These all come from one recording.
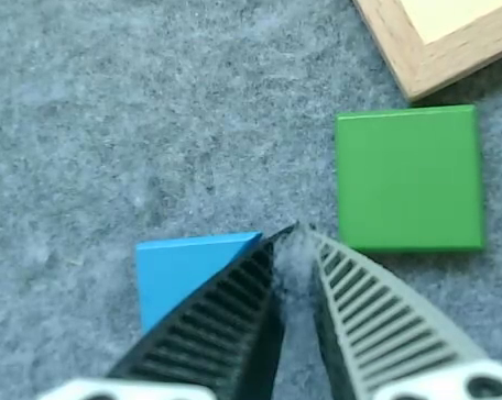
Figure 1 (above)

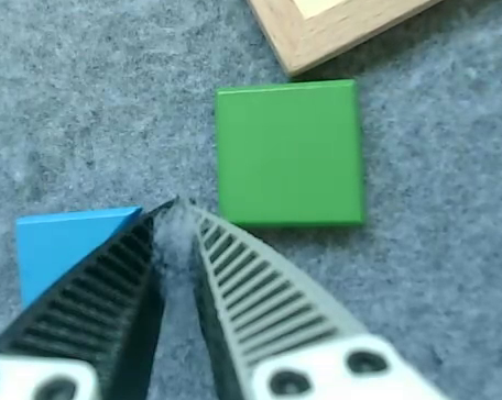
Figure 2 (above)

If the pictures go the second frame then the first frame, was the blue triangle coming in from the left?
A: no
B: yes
B
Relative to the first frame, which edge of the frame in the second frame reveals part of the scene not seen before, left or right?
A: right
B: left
A
